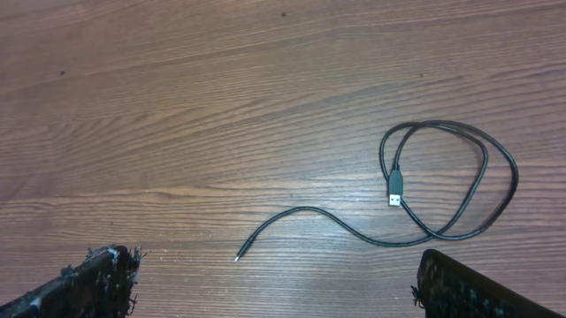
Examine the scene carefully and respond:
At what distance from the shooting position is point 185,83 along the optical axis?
1.460 ft

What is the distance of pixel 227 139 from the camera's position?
40.4cm

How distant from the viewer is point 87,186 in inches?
16.81

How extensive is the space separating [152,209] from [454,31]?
1.571 ft

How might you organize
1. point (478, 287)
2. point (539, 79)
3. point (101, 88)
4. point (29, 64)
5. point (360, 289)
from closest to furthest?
point (478, 287)
point (360, 289)
point (539, 79)
point (101, 88)
point (29, 64)

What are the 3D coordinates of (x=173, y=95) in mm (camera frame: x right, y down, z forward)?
(-165, -96, 443)

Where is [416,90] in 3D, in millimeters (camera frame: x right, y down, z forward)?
(176, -88, 372)

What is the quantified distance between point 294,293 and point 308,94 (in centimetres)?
25.6

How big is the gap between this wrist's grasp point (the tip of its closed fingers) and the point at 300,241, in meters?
0.26

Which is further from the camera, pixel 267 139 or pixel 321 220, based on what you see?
pixel 267 139

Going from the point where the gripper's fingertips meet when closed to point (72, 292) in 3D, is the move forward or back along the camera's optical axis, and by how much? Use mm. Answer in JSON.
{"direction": "back", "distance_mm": 30}

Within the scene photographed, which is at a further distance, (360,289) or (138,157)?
(138,157)

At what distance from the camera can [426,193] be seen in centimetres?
33.5

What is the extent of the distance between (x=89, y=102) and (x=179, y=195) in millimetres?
240

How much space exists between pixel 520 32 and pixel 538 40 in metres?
0.02

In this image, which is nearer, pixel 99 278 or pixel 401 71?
pixel 99 278

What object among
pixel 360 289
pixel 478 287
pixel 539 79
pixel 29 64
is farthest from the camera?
pixel 29 64

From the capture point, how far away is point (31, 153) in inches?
18.33

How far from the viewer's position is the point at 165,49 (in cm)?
47.3

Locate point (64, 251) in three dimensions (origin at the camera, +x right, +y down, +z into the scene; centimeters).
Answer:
(-30.8, 13.3, 40.4)

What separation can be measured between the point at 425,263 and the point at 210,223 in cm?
32.0

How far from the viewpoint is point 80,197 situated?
42.4 cm

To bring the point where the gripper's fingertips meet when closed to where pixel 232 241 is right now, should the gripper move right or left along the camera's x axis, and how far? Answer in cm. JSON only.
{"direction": "left", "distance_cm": 6.1}

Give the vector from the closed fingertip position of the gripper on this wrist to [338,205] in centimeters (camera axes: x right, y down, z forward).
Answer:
(7.1, 2.3, 25.6)

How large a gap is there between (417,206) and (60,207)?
49.9 centimetres

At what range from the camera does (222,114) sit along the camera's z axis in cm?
41.7

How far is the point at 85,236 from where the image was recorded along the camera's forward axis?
0.40m
